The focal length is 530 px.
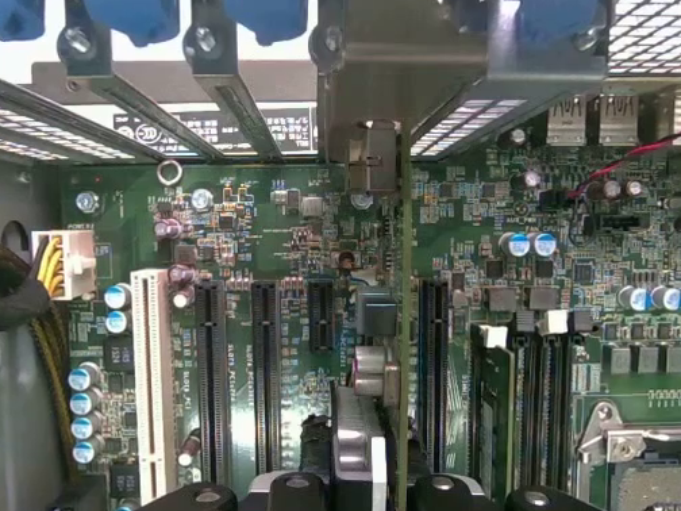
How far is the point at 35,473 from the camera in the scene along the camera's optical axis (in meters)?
0.18

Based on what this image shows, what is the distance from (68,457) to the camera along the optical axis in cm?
19.5

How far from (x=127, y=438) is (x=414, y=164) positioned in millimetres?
148

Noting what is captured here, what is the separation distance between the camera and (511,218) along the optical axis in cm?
19.8

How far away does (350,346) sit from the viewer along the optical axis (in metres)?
0.20

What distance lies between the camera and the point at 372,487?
10.8 centimetres

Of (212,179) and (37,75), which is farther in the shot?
(212,179)

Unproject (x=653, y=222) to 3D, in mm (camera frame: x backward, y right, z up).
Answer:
(-201, 117, 12)

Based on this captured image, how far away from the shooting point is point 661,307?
0.641ft

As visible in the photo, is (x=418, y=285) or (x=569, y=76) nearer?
(x=569, y=76)

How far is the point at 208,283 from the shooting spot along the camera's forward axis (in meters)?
0.19

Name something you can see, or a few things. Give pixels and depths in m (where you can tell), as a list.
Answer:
- gpu (387,283)
- motherboard (262,235): 0.195 m
- processor socket (668,485): 0.203 m

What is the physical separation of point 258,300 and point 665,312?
6.03 inches

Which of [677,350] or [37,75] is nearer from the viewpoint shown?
[37,75]

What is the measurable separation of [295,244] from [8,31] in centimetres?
12.5

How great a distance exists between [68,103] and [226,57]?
0.139ft

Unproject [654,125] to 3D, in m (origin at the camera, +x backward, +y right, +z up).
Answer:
(-0.178, 0.104, 0.043)

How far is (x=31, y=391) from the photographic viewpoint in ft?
0.59
